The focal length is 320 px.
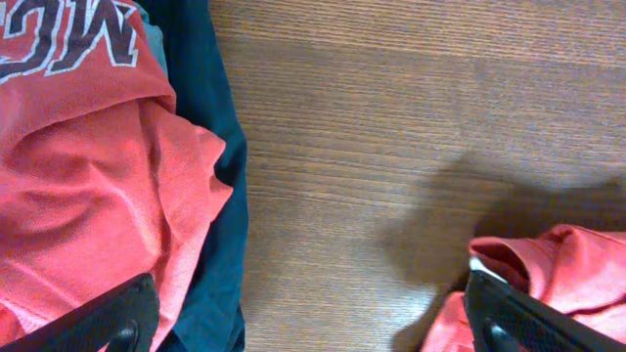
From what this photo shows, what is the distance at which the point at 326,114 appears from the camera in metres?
0.21

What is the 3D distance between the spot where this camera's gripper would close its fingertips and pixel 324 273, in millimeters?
132

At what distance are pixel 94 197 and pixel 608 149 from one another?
0.31m

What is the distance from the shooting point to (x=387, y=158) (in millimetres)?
215

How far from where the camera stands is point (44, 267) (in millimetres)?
121

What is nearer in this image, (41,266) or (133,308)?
(133,308)

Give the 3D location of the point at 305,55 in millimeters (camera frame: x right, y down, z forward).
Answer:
(-5, -79, 207)

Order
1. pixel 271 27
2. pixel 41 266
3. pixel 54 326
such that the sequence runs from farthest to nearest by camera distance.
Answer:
pixel 271 27 > pixel 41 266 > pixel 54 326

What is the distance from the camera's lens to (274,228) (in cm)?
21.8

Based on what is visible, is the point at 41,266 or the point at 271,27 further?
the point at 271,27

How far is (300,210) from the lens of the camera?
0.22m

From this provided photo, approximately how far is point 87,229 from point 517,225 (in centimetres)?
25.4

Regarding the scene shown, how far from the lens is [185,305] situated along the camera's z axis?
0.15m

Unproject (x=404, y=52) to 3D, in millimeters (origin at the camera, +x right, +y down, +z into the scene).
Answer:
(59, -82, 208)

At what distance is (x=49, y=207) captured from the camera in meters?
0.13

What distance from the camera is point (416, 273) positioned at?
0.733ft

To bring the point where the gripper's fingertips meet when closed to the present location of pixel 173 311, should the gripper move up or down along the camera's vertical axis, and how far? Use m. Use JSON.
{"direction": "down", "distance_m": 0.026}

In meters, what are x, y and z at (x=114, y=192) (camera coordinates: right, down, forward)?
(-0.084, 0.007, 0.133)

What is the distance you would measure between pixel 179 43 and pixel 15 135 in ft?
0.30

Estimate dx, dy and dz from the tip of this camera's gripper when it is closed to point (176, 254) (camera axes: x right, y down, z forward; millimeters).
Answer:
(-58, 0, 41)

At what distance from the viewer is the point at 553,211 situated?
0.22 m

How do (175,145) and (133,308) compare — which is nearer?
(133,308)

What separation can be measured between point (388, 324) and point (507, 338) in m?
0.16

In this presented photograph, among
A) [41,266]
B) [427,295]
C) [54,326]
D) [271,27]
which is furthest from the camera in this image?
[427,295]

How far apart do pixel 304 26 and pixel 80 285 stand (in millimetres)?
183

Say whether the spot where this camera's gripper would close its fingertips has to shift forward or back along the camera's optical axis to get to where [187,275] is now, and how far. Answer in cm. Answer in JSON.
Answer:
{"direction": "forward", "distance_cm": 4.3}

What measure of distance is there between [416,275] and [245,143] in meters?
0.15
